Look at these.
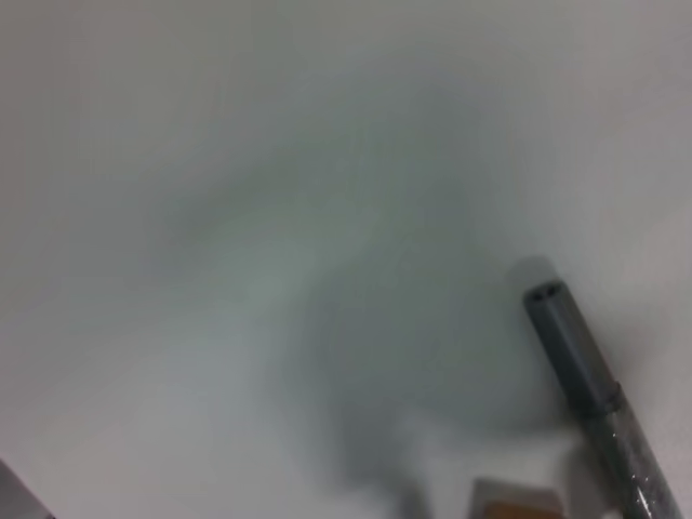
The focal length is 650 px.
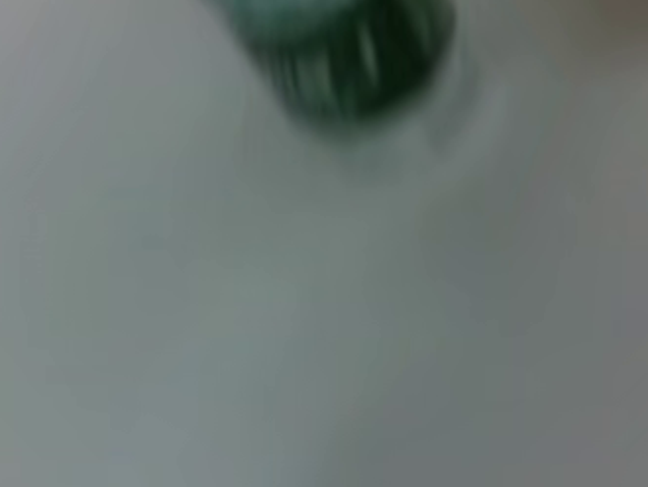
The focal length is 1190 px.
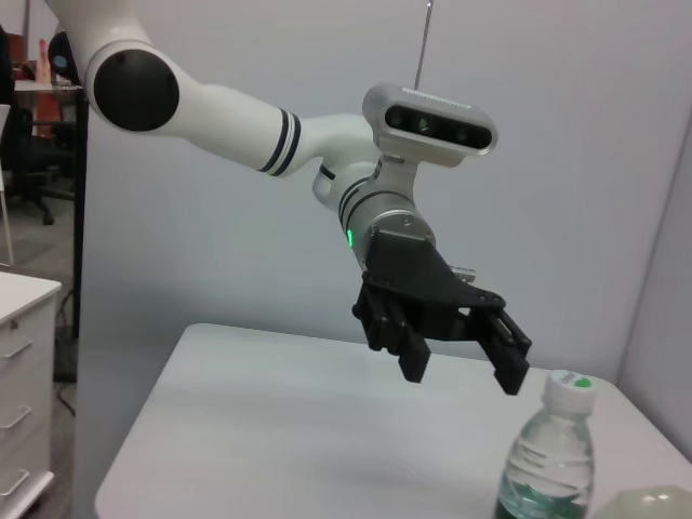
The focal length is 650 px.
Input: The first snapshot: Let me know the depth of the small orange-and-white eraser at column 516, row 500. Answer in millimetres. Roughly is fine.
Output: 182
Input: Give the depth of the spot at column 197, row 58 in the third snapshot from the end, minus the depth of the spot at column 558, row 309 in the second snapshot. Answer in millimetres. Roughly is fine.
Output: -160
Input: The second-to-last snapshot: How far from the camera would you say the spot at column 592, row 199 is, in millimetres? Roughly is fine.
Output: 335
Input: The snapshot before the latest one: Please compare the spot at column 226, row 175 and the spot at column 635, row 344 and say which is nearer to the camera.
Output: spot at column 635, row 344
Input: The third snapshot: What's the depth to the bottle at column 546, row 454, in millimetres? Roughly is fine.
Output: 433
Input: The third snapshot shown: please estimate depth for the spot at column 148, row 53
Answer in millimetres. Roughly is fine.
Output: 470
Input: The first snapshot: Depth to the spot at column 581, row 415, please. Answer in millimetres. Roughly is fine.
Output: 163
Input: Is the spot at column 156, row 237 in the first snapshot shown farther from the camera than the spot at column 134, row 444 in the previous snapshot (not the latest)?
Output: no
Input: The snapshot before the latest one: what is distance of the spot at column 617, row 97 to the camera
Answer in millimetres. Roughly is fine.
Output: 343
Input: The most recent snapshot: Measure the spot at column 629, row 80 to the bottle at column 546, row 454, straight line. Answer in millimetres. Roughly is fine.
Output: 588
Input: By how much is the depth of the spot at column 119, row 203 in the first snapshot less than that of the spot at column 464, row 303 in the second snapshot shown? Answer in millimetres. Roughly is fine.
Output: 159
